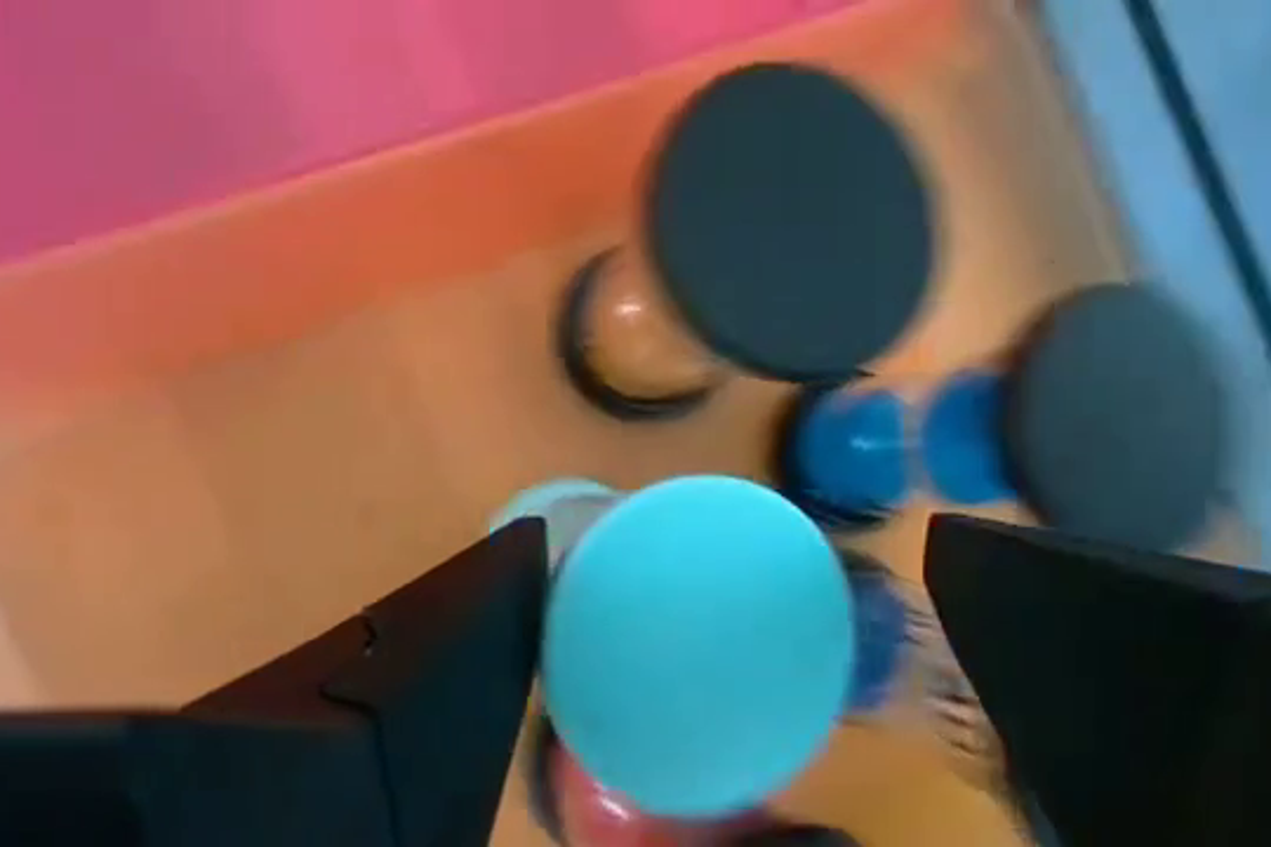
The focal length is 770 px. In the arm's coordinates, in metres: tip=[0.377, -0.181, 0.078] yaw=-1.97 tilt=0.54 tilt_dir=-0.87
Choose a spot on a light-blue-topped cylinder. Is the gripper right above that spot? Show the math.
Light-blue-topped cylinder: at (702, 617)
Going straight down, the gripper lands at: (748, 552)
Offset right in the picture ≈ -0.010 m
Offset up in the picture ≈ -0.008 m
Picture right, in the arm's axes = (cos(yaw), sin(yaw)) = (cos(-1.97), sin(-1.97)) = (-0.389, -0.921)
Picture up, in the arm's axes = (-sin(yaw), cos(yaw)) = (0.921, -0.389)
Move = offset right · picture right + offset up · picture up = -0.010 · (-0.389, -0.921) + (-0.008) · (0.921, -0.389) = (-0.003, 0.012) m
New position = tip + move = (0.377, -0.181) + (-0.003, 0.012) = (0.374, -0.169) m
Length of the move = √((-0.003)² + 0.012²) = 0.012 m
Lined up (within 0.02 m)? 0.012 < 0.02, so yes
